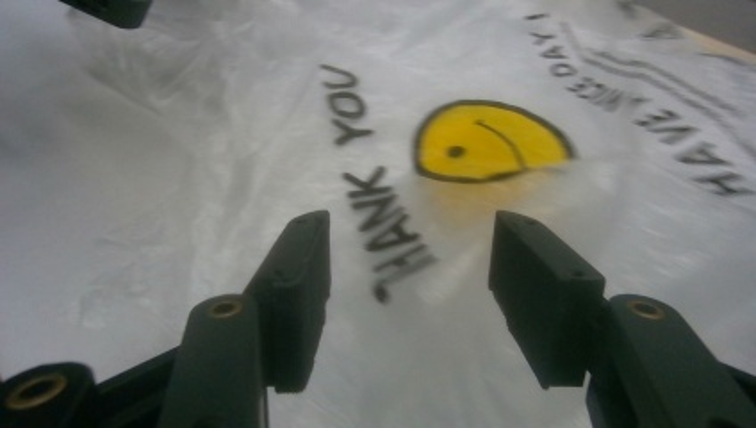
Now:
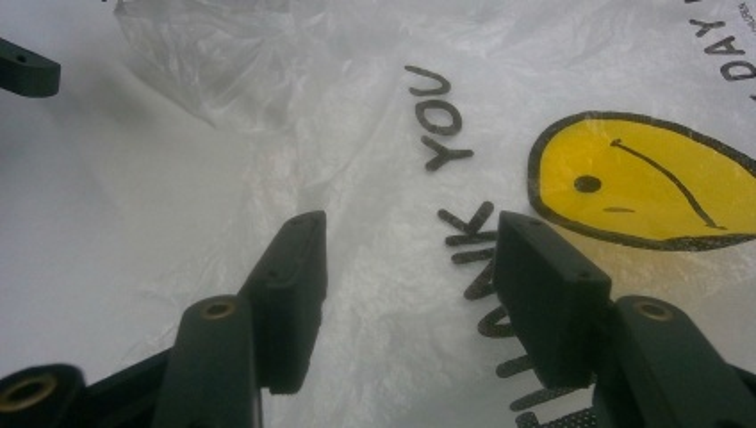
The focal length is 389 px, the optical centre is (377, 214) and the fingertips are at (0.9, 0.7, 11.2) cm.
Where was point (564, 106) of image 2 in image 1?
[443, 96]
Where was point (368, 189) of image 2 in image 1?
[287, 158]
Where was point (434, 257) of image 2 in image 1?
[337, 206]
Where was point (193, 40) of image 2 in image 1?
[139, 42]
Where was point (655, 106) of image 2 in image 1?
[508, 95]
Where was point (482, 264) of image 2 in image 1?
[374, 208]
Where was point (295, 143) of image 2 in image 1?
[229, 126]
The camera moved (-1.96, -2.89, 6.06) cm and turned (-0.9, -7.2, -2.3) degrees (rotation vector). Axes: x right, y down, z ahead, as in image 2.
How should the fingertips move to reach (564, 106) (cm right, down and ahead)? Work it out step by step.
In image 1: (443, 96)
Lens distortion: small
Without the rotation = (443, 96) rotated by (0.9, 7.2, 2.3) degrees = (500, 89)
Shift in x = 500 - 564 = -64 px
Pixels from centre = 500 - 377 = 123 px
Depth = (focal length * move right - pixels from centre * move ahead) / shift = (389 * (-1.96) - 123 * 6.06) / (-64) = (-762.44 - 745.38) / (-64) = -1507.82 / (-64) = 23.6 cm
Right of the camera = (x - centre x) * depth / focal length = (564 - 377) * 23.6 / 389 = 11.3 cm
Down from the camera = (y - centre y) * depth / focal length = (106 - 214) * 23.6 / 389 = -6.6 cm
Offset = (right, down, depth) - fingertips = (11.3, -6.6, 23.6) - (0.9, 0.7, 11.2) = (10.4, -7.3, 12.4) cm
If I closed now, would that point be between the fingertips? no
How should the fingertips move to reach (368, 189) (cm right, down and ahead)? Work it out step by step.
In image 1: (287, 158)
Lens distortion: small
Without the rotation = (287, 158) rotated by (0.9, 7.2, 2.3) degrees = (340, 150)
Shift in y = 150 - 189 = -39 px
Pixels from centre = 150 - 214 = -64 px
Depth = (focal length * move down - pixels from centre * move ahead) / shift = (389 * (-2.89) - (-64) * 6.06) / (-39) = (-1124.21 - (-387.84)) / (-39) = -736.37 / (-39) = 18.9 cm
Right of the camera = (x - centre x) * depth / focal length = (368 - 377) * 18.9 / 389 = -0.4 cm
Down from the camera = (y - centre y) * depth / focal length = (189 - 214) * 18.9 / 389 = -1.2 cm
Offset = (right, down, depth) - fingertips = (-0.4, -1.2, 18.9) - (0.9, 0.7, 11.2) = (-1.3, -1.9, 7.7) cm
If I closed now, would that point be between the fingertips? no
